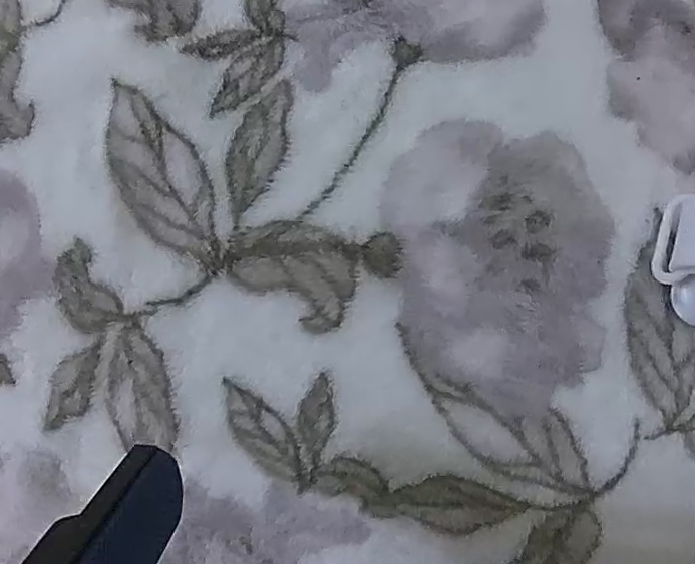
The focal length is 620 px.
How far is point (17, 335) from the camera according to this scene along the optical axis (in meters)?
0.155

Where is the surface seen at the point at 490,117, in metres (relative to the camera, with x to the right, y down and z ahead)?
(0.037, -0.044, 0.156)

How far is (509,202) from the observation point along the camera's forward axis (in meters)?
0.153

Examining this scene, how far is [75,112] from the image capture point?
0.161 m

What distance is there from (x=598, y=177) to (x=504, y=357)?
0.178 feet

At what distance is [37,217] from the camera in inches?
6.23

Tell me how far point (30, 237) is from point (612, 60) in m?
0.172

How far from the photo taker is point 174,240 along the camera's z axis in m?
0.156

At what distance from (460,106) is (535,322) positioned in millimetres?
60

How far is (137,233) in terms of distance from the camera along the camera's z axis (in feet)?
0.513

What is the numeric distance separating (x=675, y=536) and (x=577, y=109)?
0.122 meters

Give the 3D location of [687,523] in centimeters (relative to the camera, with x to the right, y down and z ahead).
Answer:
(9.1, 6.8, 14.2)

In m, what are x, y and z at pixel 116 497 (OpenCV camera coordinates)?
(-0.040, 0.036, 0.095)

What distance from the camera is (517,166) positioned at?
154 mm

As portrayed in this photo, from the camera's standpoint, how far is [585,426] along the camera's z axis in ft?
0.480

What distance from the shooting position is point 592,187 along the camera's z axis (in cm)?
15.2

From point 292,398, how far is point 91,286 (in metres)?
0.061

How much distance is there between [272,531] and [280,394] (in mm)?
36
